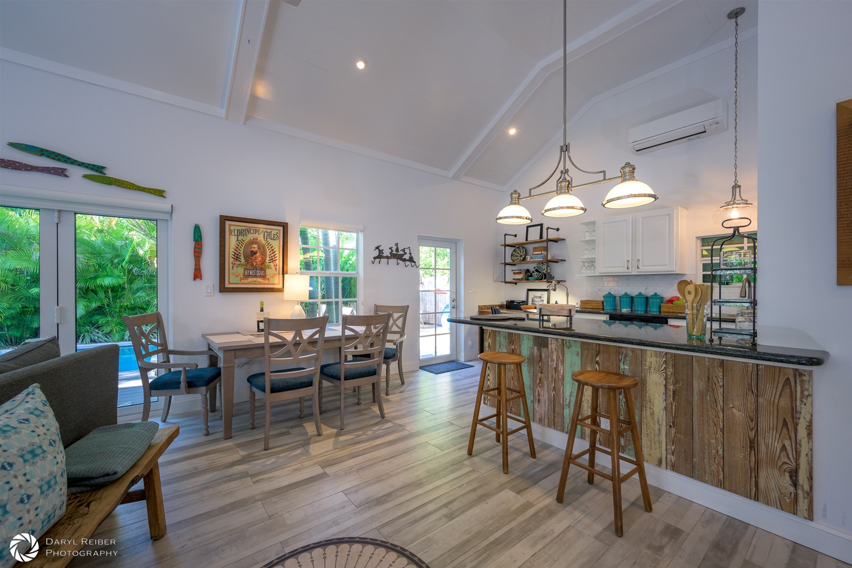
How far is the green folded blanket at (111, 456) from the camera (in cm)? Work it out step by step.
Opposite edges: (67, 484), (158, 424)
Physical size ≈ 45.0 cm
Size in pixels = √((158 − 67)² + (484 − 424)²) = 109 px
Focal length ≈ 360 px
Depth = focal length × physical size ÷ size in pixels = 360 × 45.0 ÷ 109 = 148.6 cm
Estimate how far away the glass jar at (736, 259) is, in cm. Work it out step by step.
Opposite edges: (722, 258), (752, 258)
Physical size ≈ 17.5 cm
Size in pixels = 752 − 722 = 30 px
Depth = focal length × physical size ÷ size in pixels = 360 × 17.5 ÷ 30 = 210.0 cm
